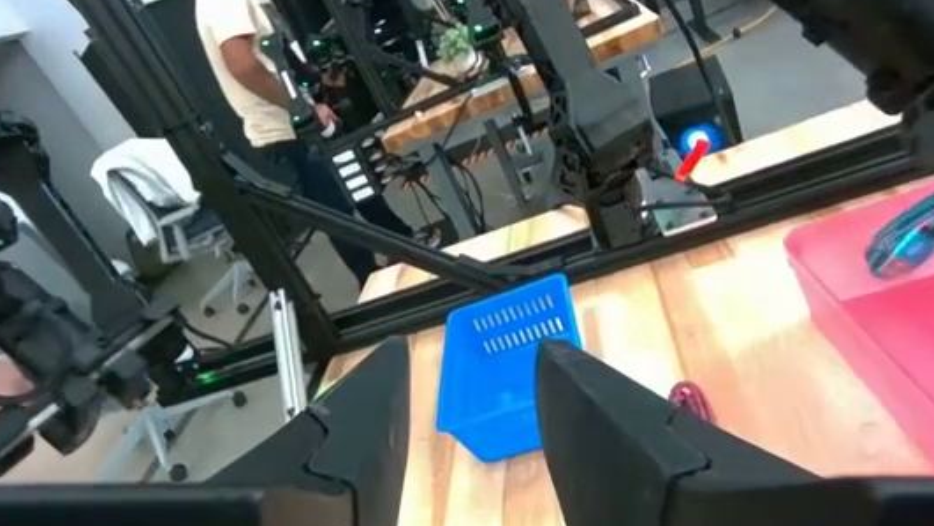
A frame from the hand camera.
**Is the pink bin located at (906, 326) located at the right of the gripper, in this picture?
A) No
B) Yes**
B

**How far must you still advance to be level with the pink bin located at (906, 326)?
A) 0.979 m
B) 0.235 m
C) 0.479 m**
B

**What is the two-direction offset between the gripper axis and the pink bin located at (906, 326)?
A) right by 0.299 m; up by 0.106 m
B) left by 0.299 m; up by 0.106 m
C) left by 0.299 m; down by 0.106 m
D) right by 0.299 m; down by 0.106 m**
D

